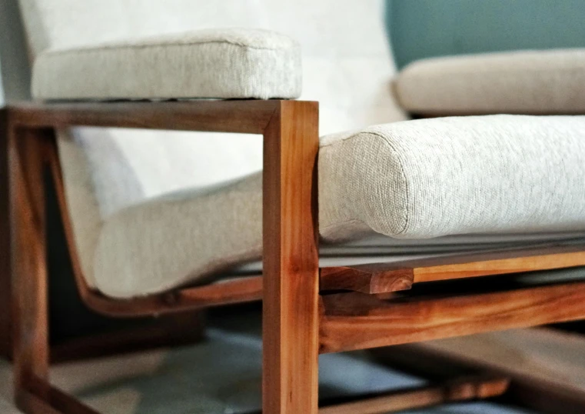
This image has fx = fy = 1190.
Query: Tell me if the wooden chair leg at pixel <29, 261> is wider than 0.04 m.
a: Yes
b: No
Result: a
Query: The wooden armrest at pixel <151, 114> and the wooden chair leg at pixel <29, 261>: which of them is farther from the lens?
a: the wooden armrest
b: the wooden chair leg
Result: b
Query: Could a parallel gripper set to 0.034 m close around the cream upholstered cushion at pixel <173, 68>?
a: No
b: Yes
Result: a
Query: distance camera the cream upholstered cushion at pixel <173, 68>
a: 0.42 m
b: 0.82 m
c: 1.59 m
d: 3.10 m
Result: c
